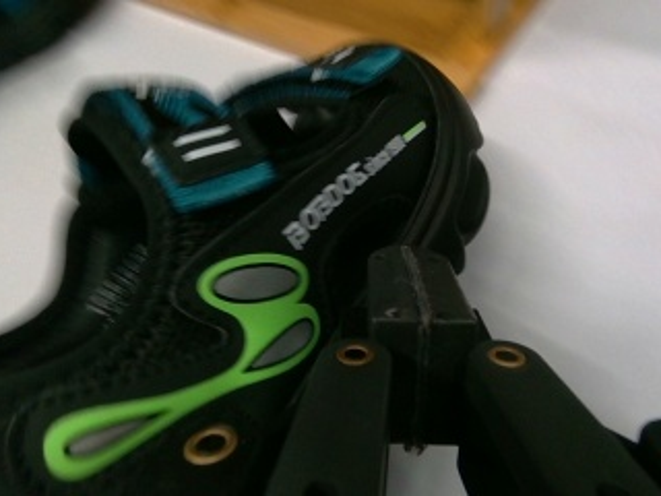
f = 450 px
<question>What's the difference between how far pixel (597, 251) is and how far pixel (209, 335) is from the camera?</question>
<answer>About 7.2 cm</answer>
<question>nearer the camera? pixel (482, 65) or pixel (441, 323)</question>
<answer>Pixel (441, 323)</answer>
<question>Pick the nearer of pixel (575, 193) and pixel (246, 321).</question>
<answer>Pixel (246, 321)</answer>
